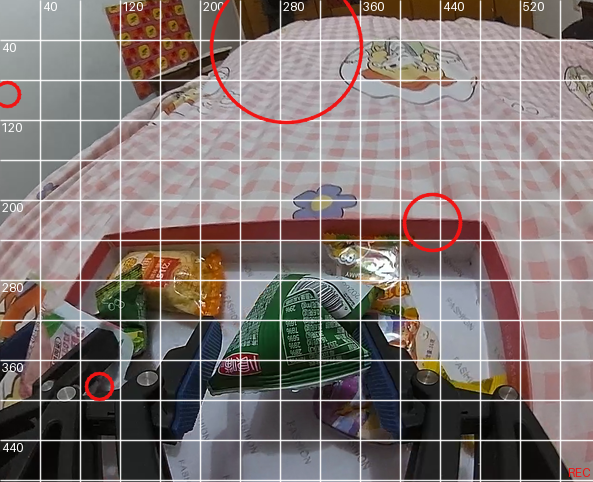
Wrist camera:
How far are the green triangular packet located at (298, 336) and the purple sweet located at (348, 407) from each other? 0.046 m
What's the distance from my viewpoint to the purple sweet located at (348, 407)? 0.105 m
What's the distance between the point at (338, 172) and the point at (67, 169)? 0.523 m
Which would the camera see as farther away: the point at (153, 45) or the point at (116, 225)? the point at (153, 45)
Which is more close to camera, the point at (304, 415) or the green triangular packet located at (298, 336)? the green triangular packet located at (298, 336)
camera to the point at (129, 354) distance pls 0.124 m
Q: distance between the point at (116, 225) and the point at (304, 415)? 0.240 m
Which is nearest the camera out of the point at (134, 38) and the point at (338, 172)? the point at (338, 172)
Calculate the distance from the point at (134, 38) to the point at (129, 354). 2.286 m
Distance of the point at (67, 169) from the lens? 0.429 m
